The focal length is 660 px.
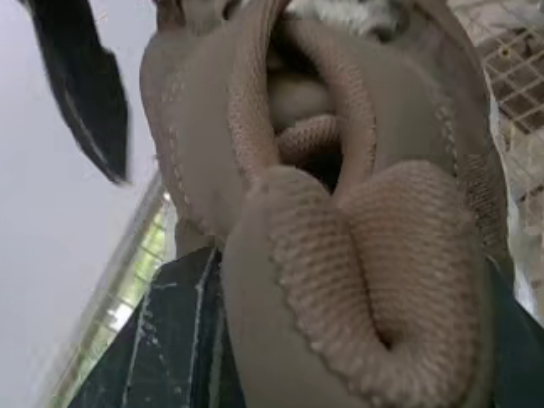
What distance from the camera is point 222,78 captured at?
0.083 meters

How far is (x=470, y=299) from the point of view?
6.0cm

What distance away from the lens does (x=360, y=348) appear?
5.7 centimetres

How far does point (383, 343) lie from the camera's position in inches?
2.39

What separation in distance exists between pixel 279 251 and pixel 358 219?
0.010 meters

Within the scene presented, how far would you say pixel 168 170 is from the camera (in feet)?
0.301

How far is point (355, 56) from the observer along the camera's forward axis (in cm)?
8.6

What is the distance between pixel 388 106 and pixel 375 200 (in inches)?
0.79

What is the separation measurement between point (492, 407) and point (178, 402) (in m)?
0.029

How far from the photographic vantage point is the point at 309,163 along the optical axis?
8.4cm

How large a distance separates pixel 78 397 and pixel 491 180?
6.8 cm

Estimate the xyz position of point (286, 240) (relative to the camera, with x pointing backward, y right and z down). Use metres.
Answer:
(-0.060, 0.001, 0.003)

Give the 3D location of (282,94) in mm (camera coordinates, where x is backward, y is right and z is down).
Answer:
(-87, 1, -14)

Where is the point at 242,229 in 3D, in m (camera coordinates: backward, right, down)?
(-0.063, -0.003, 0.002)

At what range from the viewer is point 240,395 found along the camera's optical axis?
6.6 cm

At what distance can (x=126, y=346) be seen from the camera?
0.068m
